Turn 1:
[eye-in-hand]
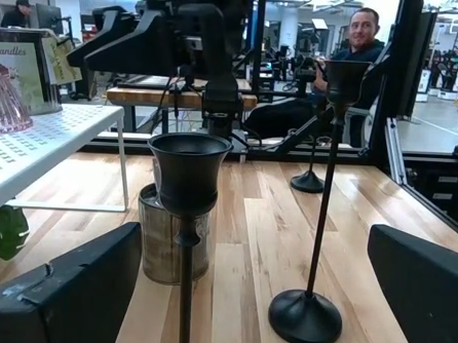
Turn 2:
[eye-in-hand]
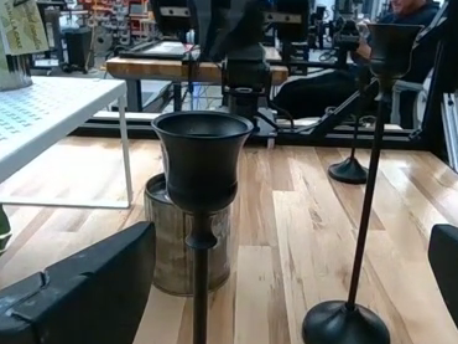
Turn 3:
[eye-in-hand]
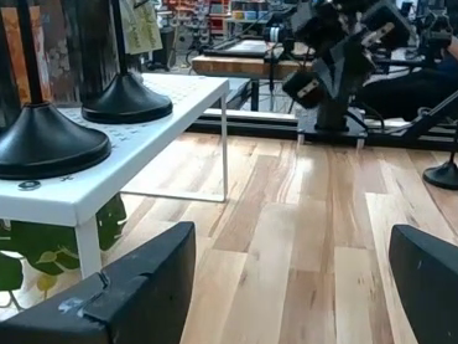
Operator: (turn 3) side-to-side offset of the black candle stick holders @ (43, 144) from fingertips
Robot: 13.0 centimeters to the left.
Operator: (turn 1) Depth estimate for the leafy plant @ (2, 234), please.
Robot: ~31.7 centimeters.
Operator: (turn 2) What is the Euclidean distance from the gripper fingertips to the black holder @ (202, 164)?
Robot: ~3.9 centimeters.
